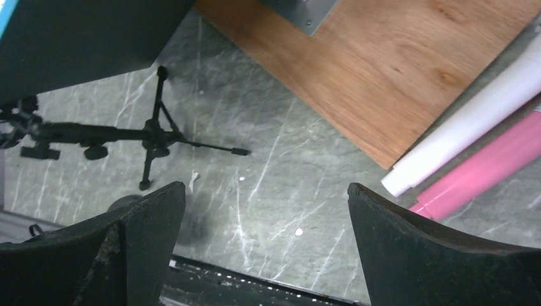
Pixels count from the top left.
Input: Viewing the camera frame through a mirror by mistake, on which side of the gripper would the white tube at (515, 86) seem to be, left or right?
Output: left
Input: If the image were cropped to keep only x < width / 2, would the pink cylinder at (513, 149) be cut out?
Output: yes
